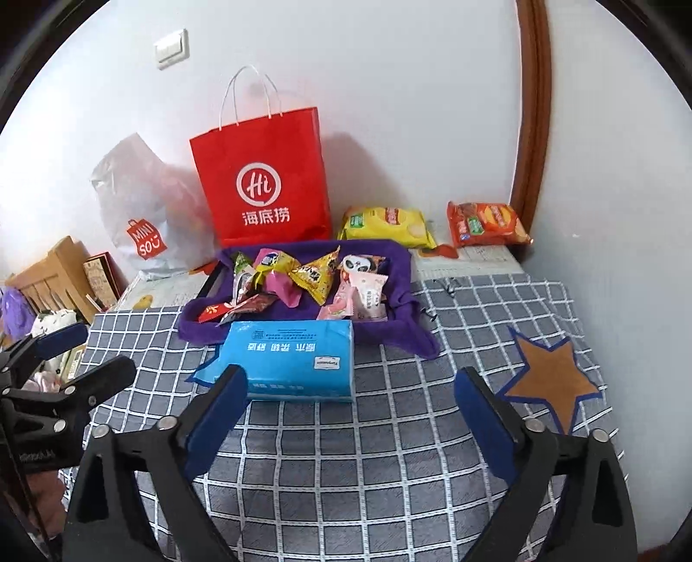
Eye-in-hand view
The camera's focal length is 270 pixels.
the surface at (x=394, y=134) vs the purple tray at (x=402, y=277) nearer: The purple tray at (x=402, y=277)
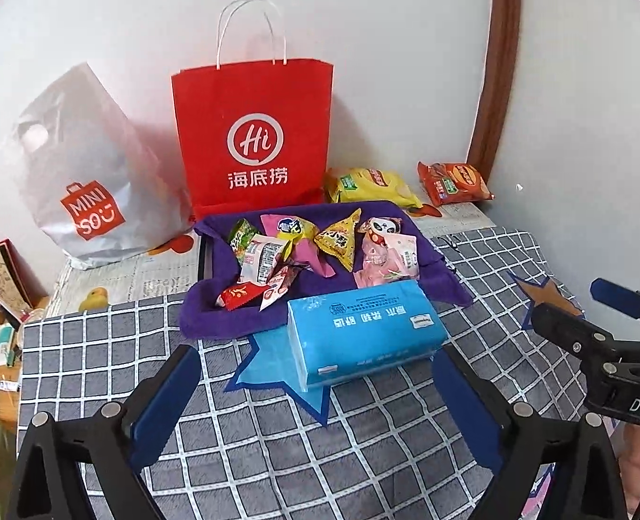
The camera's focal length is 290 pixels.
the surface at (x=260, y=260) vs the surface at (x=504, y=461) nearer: The surface at (x=504, y=461)
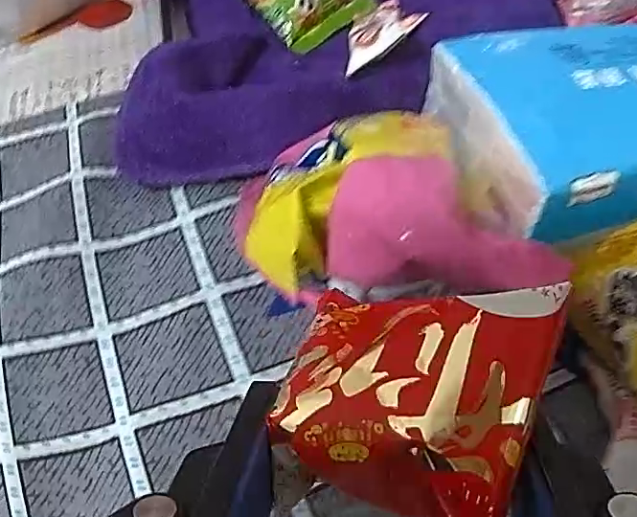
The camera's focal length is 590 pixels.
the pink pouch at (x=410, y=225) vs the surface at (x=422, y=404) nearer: The surface at (x=422, y=404)
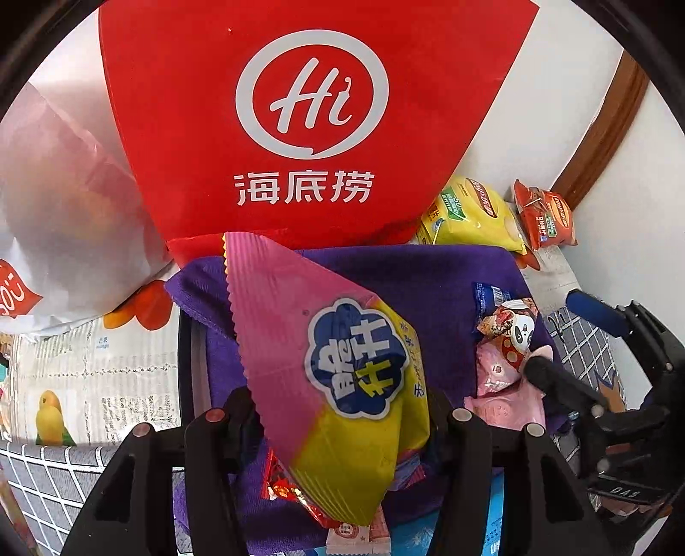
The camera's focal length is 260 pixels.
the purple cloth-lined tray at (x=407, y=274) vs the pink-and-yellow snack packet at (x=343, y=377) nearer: The pink-and-yellow snack packet
